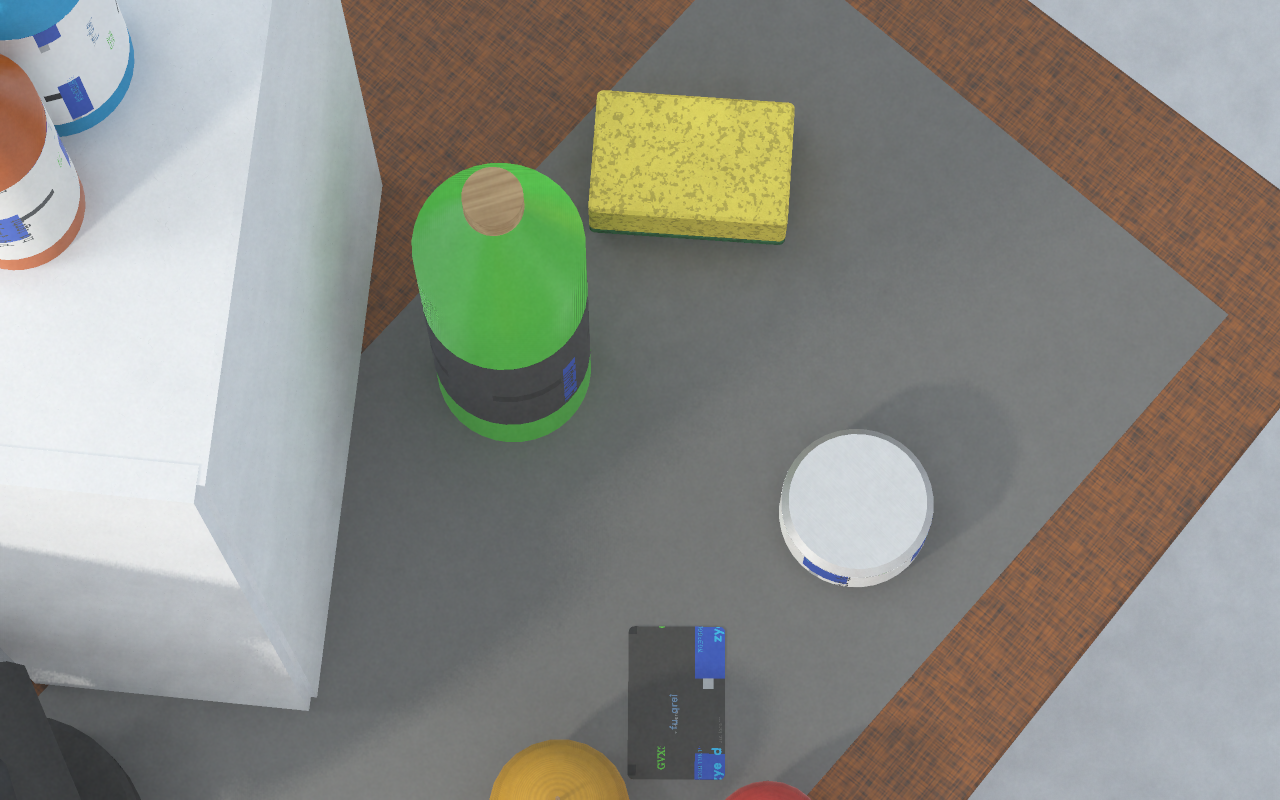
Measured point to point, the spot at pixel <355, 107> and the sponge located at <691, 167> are 0.22 m apart.
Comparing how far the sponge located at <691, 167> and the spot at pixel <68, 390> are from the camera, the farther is the sponge located at <691, 167>.
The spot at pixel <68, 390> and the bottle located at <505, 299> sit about 0.33 m from each other.
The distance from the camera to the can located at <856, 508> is 1.87 m.
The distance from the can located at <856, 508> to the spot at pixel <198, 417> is 0.57 m.
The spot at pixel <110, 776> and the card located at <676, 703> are 0.31 m apart.
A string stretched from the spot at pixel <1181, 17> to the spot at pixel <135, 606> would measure 1.30 m.
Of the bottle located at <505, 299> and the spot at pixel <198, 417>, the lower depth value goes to the spot at pixel <198, 417>.
